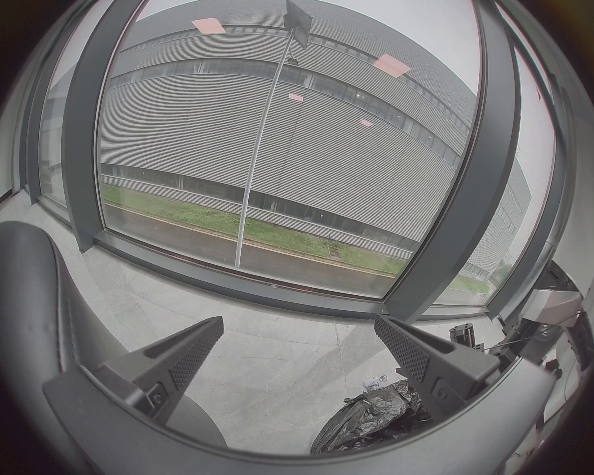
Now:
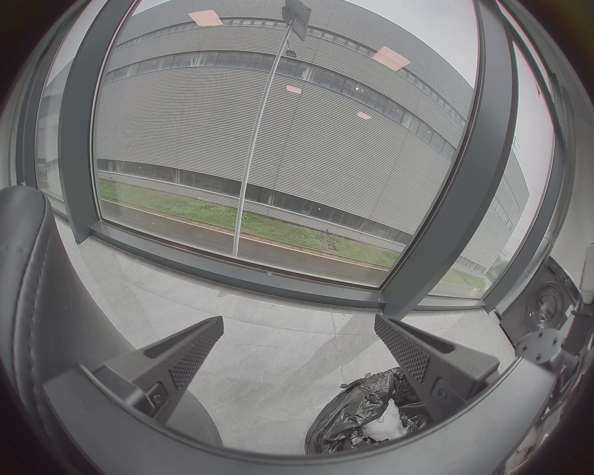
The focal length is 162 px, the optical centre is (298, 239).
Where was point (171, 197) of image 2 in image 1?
[173, 204]
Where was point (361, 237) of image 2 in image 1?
[365, 245]
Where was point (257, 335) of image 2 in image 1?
[260, 345]
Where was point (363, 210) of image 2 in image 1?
[367, 217]
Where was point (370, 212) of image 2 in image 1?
[374, 219]
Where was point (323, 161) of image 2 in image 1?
[326, 169]
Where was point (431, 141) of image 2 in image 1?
[434, 147]
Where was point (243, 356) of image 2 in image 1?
[245, 367]
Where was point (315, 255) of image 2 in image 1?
[318, 263]
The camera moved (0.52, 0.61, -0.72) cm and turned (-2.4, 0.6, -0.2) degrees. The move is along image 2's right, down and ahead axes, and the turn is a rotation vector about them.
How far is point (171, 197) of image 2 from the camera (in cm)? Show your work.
In image 1: (173, 204)
Lens distortion: too large to triangulate
Depth ≈ 45.6 cm
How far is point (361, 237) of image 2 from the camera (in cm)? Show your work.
In image 1: (365, 245)
Lens distortion: small
With the camera's turn undone = (365, 245) rotated by (2.4, -0.6, 0.2) degrees = (363, 238)
Shift in x = 363 − 361 = 2 px, too small to triangulate
Depth ≈ 56.1 cm
